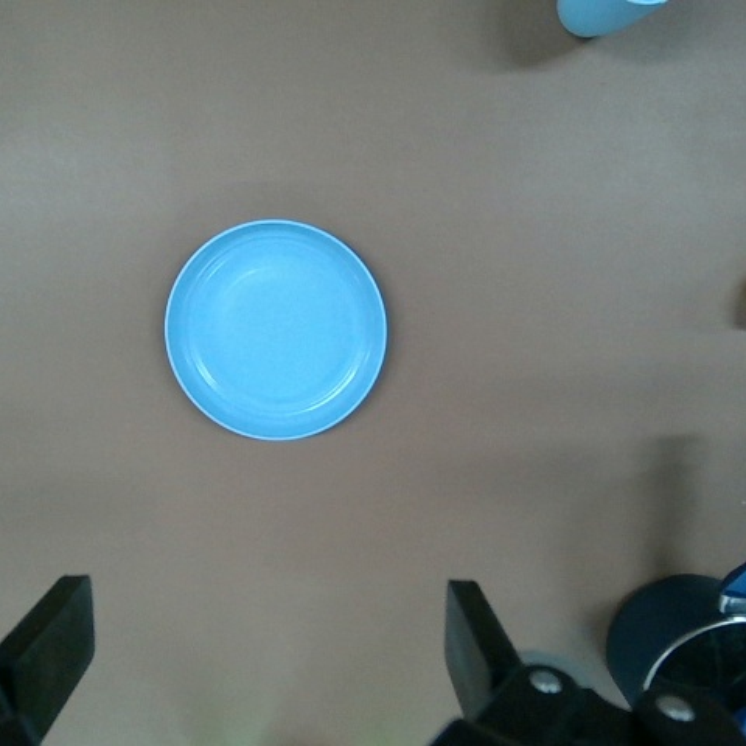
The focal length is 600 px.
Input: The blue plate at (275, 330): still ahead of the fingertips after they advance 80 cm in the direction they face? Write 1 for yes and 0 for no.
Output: 0
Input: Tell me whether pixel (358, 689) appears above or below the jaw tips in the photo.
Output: below
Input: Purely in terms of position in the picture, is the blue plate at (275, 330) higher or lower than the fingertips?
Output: higher
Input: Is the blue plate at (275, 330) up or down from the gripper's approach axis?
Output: up
